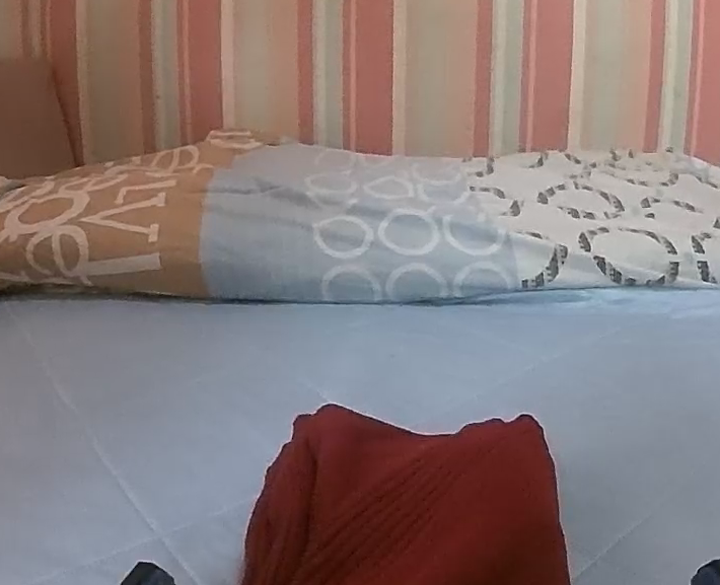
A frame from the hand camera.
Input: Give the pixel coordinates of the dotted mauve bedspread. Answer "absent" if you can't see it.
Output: absent
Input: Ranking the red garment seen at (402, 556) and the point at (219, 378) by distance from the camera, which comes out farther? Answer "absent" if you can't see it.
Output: The point at (219, 378).
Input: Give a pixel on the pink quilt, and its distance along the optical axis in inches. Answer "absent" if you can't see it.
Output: absent
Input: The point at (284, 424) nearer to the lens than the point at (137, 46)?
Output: Yes.
